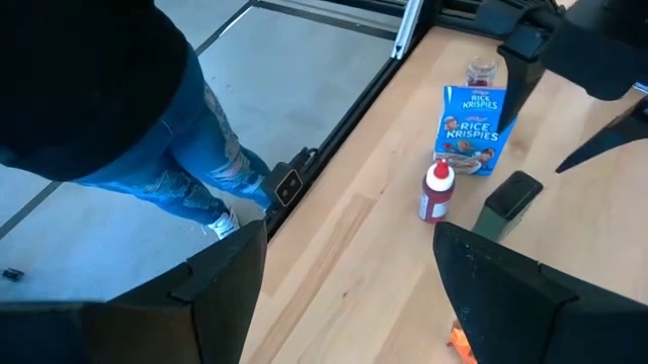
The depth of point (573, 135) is 44 centimeters.
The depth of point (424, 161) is 47 centimeters.
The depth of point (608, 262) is 36 centimeters.
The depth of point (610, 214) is 38 centimeters.
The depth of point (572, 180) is 41 centimeters.
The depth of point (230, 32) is 222 centimeters.
